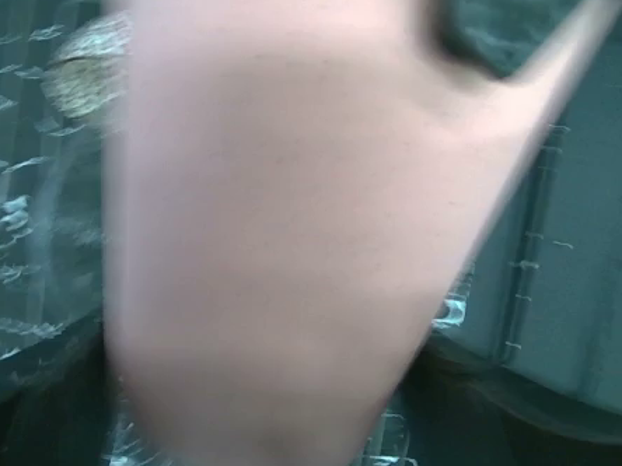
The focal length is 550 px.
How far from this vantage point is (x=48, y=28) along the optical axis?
414 mm

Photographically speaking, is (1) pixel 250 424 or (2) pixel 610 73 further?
(2) pixel 610 73

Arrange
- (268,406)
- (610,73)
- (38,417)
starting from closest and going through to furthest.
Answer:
(38,417) < (268,406) < (610,73)

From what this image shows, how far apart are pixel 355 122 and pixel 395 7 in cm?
1.4

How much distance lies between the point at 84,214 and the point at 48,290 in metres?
0.071

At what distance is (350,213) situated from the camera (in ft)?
0.250

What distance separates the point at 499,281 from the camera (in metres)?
0.423

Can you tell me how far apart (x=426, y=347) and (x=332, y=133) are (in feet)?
0.182

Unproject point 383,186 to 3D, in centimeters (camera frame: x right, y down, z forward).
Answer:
(1.0, -0.6, 7.4)

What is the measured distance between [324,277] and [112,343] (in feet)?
0.162

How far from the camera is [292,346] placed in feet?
0.301

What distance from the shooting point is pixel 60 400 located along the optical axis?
0.244ft

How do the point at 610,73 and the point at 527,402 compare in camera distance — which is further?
the point at 610,73

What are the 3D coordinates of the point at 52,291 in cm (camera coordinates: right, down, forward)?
(-21.2, 4.8, 43.1)

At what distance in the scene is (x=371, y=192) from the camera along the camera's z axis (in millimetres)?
75

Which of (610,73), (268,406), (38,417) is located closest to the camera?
(38,417)

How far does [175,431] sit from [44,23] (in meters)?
0.414

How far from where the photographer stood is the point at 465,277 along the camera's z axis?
42.4 cm

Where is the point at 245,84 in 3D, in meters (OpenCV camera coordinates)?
(-0.008, -0.019, 0.069)

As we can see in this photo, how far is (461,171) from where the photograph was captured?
0.076 metres

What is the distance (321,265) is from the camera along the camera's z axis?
0.266 ft

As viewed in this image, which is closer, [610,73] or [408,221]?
[408,221]

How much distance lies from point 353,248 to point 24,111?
0.426 m
